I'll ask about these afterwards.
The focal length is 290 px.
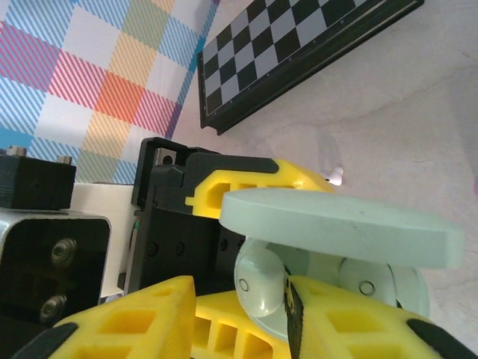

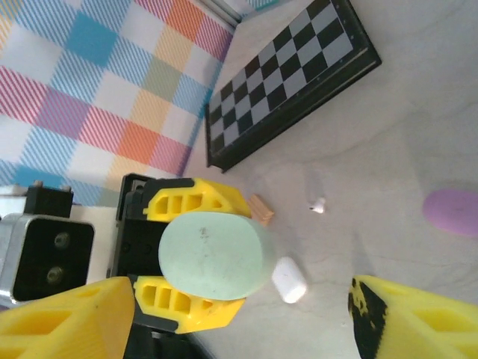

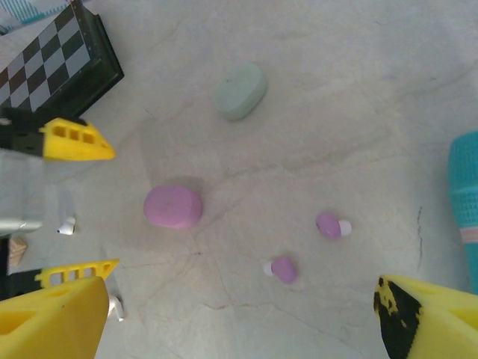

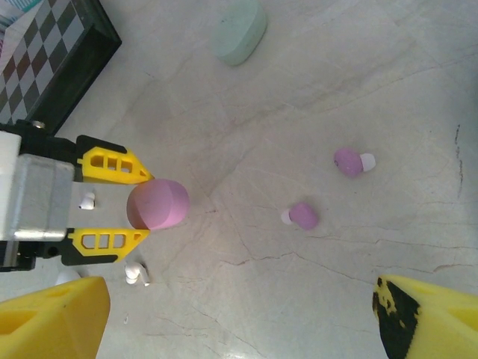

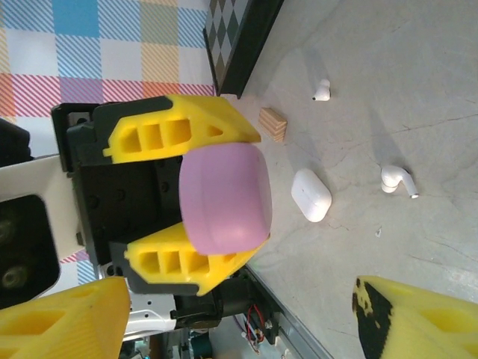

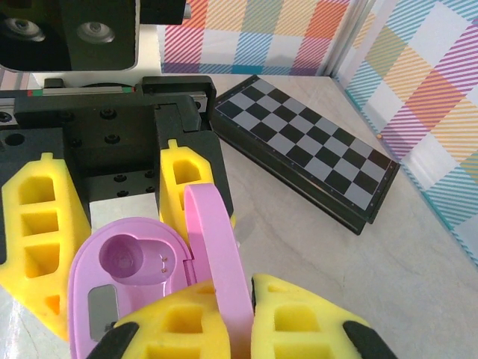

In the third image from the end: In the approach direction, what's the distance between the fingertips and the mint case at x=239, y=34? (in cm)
22.0 centimeters
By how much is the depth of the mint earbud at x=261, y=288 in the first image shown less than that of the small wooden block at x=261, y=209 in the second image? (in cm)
40.0 centimeters
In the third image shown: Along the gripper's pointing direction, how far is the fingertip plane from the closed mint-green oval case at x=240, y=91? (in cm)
23.1 centimeters
